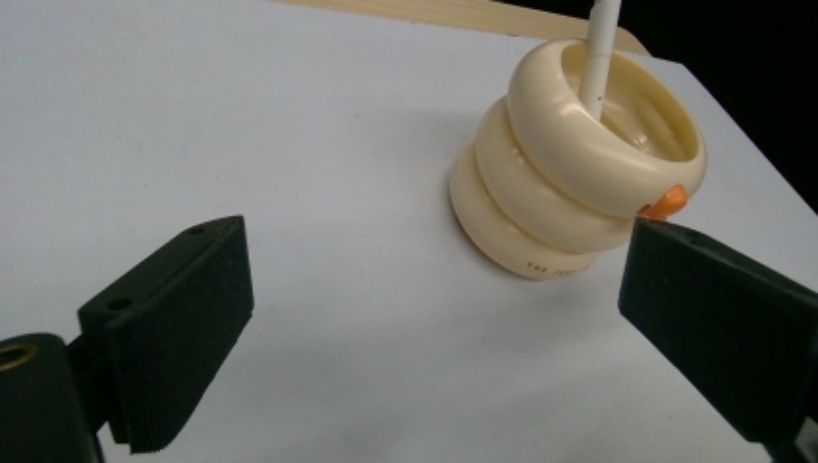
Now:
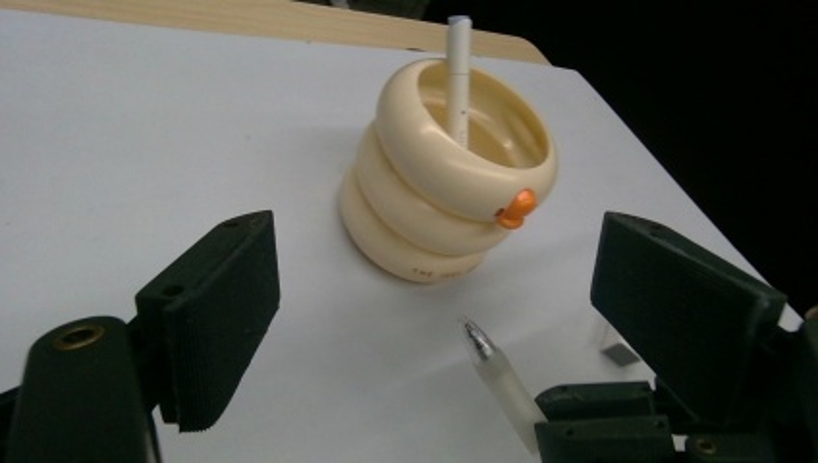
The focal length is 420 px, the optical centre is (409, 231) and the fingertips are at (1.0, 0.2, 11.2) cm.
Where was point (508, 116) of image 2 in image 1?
[641, 106]
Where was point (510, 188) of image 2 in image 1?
[659, 182]
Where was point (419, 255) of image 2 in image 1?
[536, 248]
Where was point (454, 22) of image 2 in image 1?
[599, 1]
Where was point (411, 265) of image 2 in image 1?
[526, 258]
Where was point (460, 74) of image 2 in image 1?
[602, 56]
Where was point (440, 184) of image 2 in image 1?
[581, 172]
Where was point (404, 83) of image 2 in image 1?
[544, 62]
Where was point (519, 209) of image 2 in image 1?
[667, 207]
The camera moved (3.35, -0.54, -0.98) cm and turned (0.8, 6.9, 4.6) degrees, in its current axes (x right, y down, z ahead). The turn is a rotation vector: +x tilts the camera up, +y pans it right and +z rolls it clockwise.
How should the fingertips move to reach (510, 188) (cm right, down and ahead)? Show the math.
Match in image 1: (659, 182)
Lens distortion: small
With the camera's turn undone = (659, 182) rotated by (-0.8, -6.9, -4.6) degrees = (590, 174)
Parallax in x = 590 - 510 = 80 px
Pixels from centre = 590 - 409 = 181 px
Depth = (focal length * move right - pixels from centre * move ahead) / parallax = (420 * 3.35 - 181 * (-0.98)) / 80 = (1407 - (-177.38)) / 80 = 1584.38 / 80 = 19.8 cm
Right of the camera = (x - centre x) * depth / focal length = (510 - 409) * 19.8 / 420 = 4.8 cm
Down from the camera = (y - centre y) * depth / focal length = (188 - 231) * 19.8 / 420 = -2.0 cm
From the fingertips = (right, down, depth) - fingertips = (4.8, -2.0, 19.8) - (1.0, 0.2, 11.2) = (3.8, -2.2, 8.6) cm
Would closing now pinch that exact spot? no
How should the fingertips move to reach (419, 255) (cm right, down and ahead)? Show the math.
Match in image 1: (536, 248)
Lens distortion: small
With the camera's turn undone = (536, 248) rotated by (-0.8, -6.9, -4.6) degrees = (484, 245)
Parallax in x = 484 - 419 = 65 px
Pixels from centre = 484 - 409 = 75 px
Depth = (focal length * move right - pixels from centre * move ahead) / parallax = (420 * 3.35 - 75 * (-0.98)) / 65 = (1407 - (-73.5)) / 65 = 1480.5 / 65 = 22.8 cm
Right of the camera = (x - centre x) * depth / focal length = (419 - 409) * 22.8 / 420 = 0.5 cm
Down from the camera = (y - centre y) * depth / focal length = (255 - 231) * 22.8 / 420 = 1.3 cm
From the fingertips = (right, down, depth) - fingertips = (0.5, 1.3, 22.8) - (1.0, 0.2, 11.2) = (-0.5, 1.1, 11.6) cm
Would closing now pinch that exact spot? no
